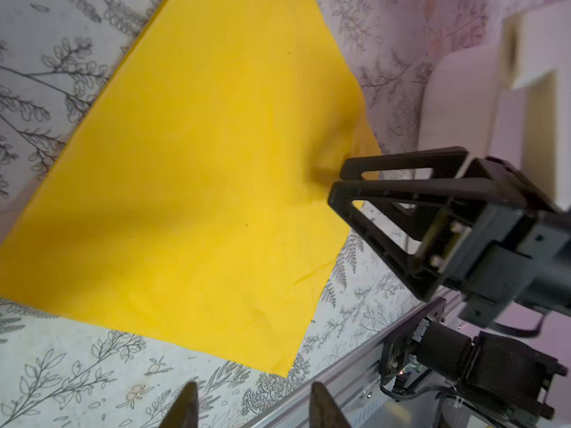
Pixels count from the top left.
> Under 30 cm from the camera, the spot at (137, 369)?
Yes
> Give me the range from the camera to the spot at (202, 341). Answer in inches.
Maybe 6.6 in.
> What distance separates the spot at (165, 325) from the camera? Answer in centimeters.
Somewhere near 14.6 cm.
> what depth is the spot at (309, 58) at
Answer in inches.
Around 7.1 in.
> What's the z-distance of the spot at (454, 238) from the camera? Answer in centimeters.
15.8 cm, roughly.
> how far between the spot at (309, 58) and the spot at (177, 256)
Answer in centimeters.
13.4 cm or so.
